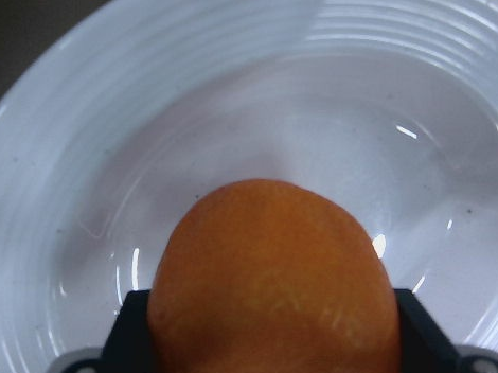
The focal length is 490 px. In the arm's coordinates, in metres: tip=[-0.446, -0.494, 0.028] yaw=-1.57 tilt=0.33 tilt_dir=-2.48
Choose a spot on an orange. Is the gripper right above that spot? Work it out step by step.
Orange: pixel (272, 294)
Where the gripper would land: (240, 252)
Offset right in the image ~ -0.007 m (measured parallel to the ground, though from here the point appears right of the landing spot)
Offset up in the image ~ 0.032 m (measured parallel to the ground, though from here the point appears below the landing spot)
Image right, in the arm's axes = (cos(yaw), sin(yaw)) = (cos(-1.57), sin(-1.57)) = (0.001, -1.000)
Image up, in the arm's axes = (-sin(yaw), cos(yaw)) = (1.000, 0.001)
Move = offset right * image right + offset up * image up = -0.007 * (0.001, -1.000) + 0.032 * (1.000, 0.001) = (0.032, 0.007) m
New position = tip + move = (-0.446, -0.494) + (0.032, 0.007) = (-0.414, -0.487) m
Length of the move = sqrt(0.032**2 + 0.007**2) = 0.033 m
Lined up (within 0.02 m)? 0.033 >= 0.02, so no
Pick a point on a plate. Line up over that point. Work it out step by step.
Plate: pixel (376, 71)
Where the gripper would land: (240, 252)
Offset right in the image ~ 0.038 m
Offset up in the image ~ 0.075 m
Image right, in the arm's axes = (cos(yaw), sin(yaw)) = (cos(-1.57), sin(-1.57)) = (0.001, -1.000)
Image up, in the arm's axes = (-sin(yaw), cos(yaw)) = (1.000, 0.001)
Move = offset right * image right + offset up * image up = 0.038 * (0.001, -1.000) + 0.075 * (1.000, 0.001) = (0.075, -0.038) m
New position = tip + move = (-0.446, -0.494) + (0.075, -0.038) = (-0.371, -0.532) m
Length of the move = sqrt(0.075**2 + (-0.038)**2) = 0.084 m
Lined up before moving (within 0.02 m)? 0.084 >= 0.02, so no
